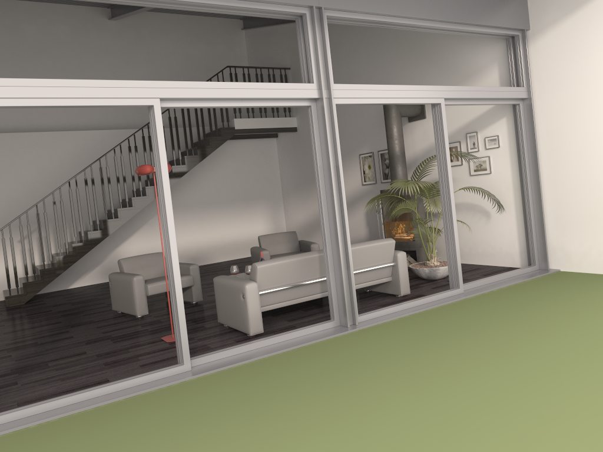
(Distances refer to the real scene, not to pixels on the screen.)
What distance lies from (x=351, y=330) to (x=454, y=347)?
1055 mm

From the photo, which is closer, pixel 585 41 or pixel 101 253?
pixel 585 41

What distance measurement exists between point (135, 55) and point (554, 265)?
31.4 ft

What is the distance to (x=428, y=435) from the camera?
2.77 metres

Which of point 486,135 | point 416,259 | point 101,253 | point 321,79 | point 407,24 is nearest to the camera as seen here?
point 321,79

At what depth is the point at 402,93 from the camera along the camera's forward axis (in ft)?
18.0

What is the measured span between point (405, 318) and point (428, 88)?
8.15ft

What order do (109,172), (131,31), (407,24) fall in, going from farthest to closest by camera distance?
1. (131,31)
2. (109,172)
3. (407,24)

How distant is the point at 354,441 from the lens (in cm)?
279

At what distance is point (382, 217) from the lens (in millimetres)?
8861

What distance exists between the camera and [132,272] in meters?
7.10

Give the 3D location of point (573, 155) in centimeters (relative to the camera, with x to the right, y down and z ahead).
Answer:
(328, -61, 630)

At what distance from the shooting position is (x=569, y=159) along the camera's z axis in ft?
20.8

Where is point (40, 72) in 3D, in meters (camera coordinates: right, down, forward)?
(-5.36, -2.75, 10.72)

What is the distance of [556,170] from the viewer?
21.3 feet

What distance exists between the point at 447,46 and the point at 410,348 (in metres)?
5.15

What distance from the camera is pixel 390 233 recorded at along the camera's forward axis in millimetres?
8553

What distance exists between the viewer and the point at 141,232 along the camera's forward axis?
10681mm

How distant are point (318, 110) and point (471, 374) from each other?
271 cm

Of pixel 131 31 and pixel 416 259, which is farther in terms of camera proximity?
pixel 131 31

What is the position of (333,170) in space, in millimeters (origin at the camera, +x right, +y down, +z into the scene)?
(302, -334, 5000)

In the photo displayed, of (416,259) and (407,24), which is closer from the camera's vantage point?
(407,24)

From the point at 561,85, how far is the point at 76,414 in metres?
6.16
